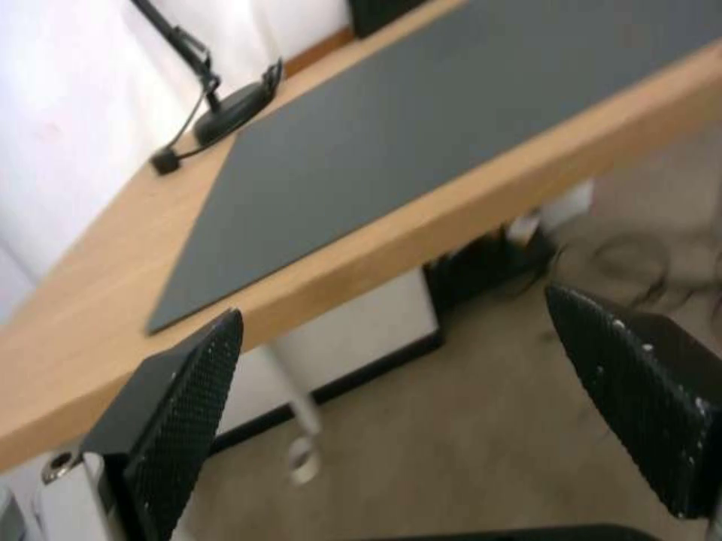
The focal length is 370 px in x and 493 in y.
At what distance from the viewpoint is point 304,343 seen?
1148 millimetres

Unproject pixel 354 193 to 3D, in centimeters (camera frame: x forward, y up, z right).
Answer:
(29.6, 4.8, -0.4)

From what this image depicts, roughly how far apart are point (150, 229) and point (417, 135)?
348mm

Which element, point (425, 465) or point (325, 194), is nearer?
point (325, 194)

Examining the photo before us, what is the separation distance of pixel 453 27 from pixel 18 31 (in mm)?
851

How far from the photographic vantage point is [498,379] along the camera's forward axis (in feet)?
3.45

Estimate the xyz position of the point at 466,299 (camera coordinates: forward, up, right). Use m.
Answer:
(1.243, -0.069, 0.362)

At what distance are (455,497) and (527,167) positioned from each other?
86.2cm

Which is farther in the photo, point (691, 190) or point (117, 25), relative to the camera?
point (691, 190)

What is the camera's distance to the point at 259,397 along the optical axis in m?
1.22

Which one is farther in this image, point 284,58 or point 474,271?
point 474,271

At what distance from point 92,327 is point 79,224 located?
0.76 meters

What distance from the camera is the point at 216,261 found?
12.46 inches

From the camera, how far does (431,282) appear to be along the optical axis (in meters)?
1.25

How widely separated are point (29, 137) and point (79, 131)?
0.348 ft

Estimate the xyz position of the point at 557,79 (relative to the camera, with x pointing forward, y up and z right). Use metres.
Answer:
(0.289, 0.115, 0.157)

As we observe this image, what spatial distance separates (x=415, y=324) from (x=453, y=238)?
3.151 ft

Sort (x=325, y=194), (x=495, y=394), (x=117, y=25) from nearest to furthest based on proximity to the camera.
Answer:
(x=325, y=194)
(x=117, y=25)
(x=495, y=394)

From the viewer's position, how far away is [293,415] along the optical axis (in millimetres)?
1238

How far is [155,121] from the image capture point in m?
0.84

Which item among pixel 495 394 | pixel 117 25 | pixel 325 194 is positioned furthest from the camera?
pixel 495 394

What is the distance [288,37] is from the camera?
761 mm

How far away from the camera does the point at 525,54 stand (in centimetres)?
34.9
